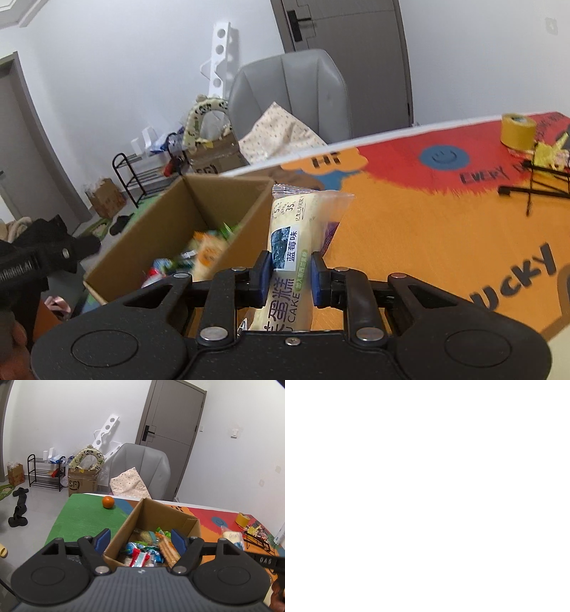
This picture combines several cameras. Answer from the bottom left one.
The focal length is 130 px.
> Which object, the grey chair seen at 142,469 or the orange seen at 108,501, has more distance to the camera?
The grey chair.
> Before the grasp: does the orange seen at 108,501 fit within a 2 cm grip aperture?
No.
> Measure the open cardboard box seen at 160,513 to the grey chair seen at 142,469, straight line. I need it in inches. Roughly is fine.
About 32 in.
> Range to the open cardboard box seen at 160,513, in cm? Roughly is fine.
About 34 cm.
